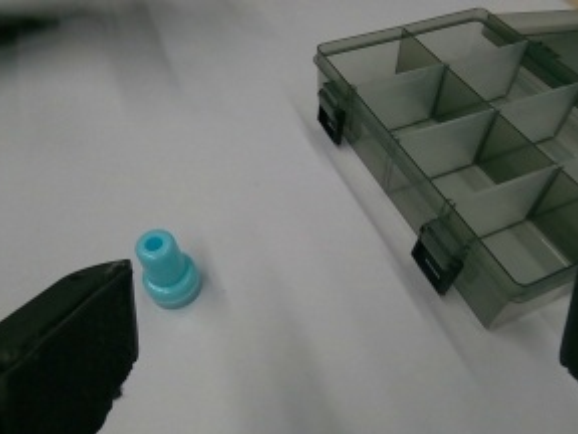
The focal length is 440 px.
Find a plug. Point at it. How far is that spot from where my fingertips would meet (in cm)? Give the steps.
Where the fingertips would meet: at (338, 266), depth ≈ 11.2 cm
Plug: at (165, 268), depth ≈ 19.4 cm
Ahead = object depth - fingertip depth = 19.4 - 11.2 = 8.2 cm
Right of the fingertips ≈ -7.1 cm
Down from the fingertips ≈ 0.6 cm
Total distance = √(ahead² + right² + down²) = √(8.2² + (-7.1)² + 0.6²) = 10.9 cm
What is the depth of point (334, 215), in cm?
24.8
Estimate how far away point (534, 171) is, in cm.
22.6
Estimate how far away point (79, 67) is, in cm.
34.2
